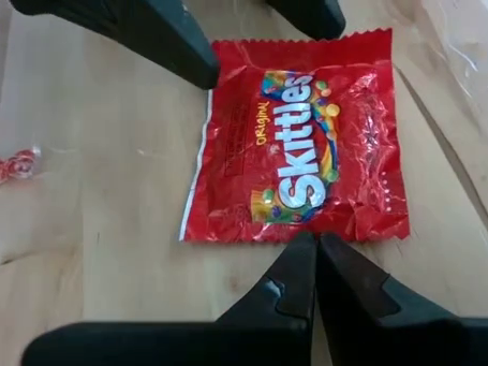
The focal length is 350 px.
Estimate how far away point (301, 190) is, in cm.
11.5
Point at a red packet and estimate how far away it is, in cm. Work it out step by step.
Pixel: (300, 172)
Edge pixels: (202, 147), (396, 133)
Size in the image = √((396 - 202)² + (147 - 133)²) = 195 px
True size ≈ 6.9 cm
Depth = focal length × true size / size in the image = 350 × 6.9 / 195 = 12.4 cm
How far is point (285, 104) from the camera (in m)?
0.129
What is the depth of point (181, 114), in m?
0.143
